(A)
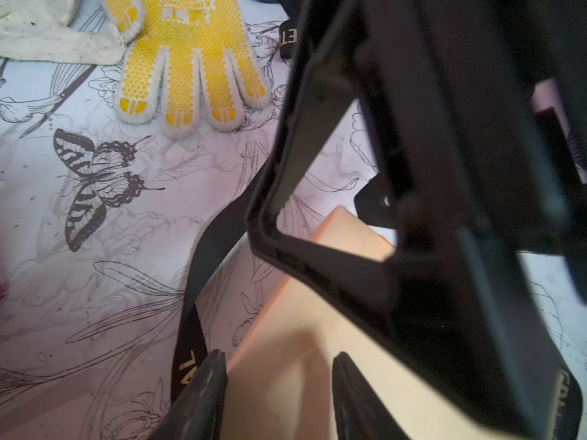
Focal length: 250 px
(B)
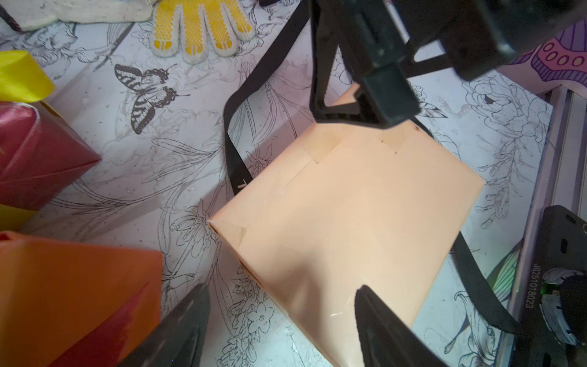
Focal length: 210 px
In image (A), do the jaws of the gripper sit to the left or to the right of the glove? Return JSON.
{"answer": "right"}
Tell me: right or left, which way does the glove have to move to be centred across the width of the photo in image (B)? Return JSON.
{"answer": "right"}
